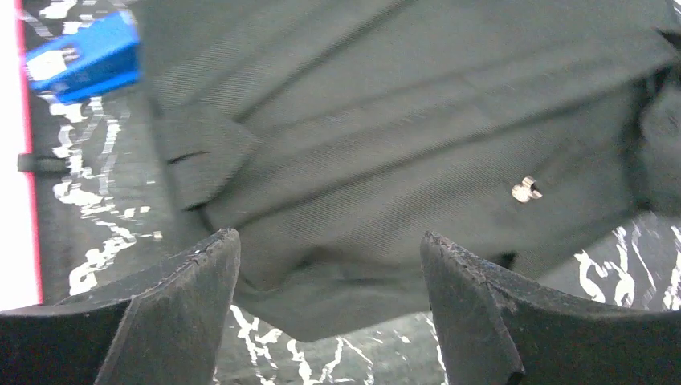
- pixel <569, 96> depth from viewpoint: 9 inches
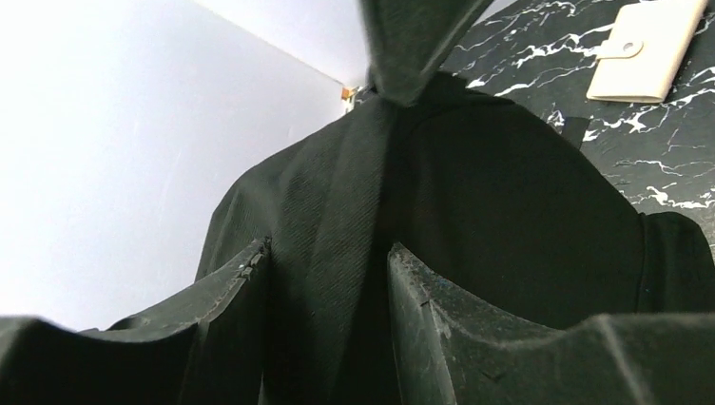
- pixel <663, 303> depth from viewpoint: 11 inches
